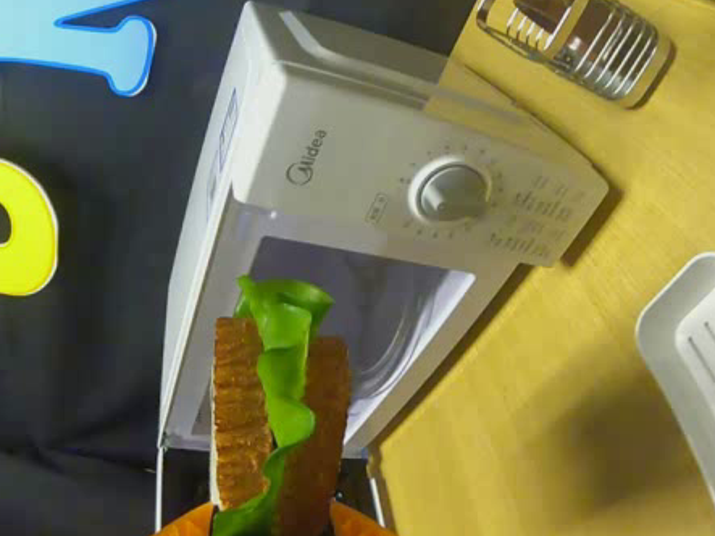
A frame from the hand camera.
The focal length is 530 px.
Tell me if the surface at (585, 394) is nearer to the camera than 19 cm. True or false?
false
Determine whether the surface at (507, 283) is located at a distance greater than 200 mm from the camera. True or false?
true
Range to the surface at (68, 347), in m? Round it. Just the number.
0.75
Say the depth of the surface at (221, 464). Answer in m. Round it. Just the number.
0.11
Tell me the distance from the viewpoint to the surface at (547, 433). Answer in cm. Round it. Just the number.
33
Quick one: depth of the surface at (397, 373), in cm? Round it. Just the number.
46
